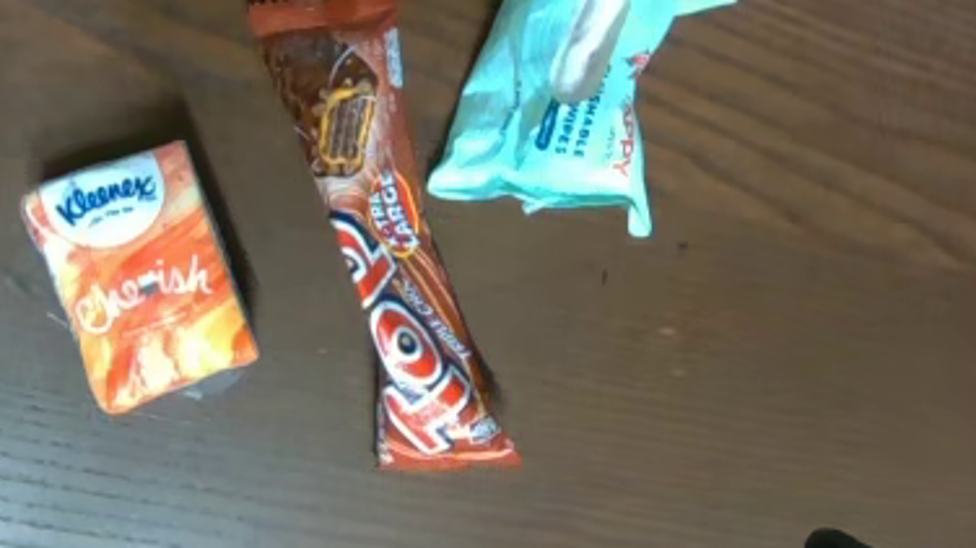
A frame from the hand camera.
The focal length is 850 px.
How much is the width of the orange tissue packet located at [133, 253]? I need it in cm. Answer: Roughly 5.1 cm.
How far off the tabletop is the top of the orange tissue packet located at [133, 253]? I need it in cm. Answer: It reaches 3.6 cm.
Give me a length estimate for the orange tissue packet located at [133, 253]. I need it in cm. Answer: Roughly 7.3 cm at its longest.
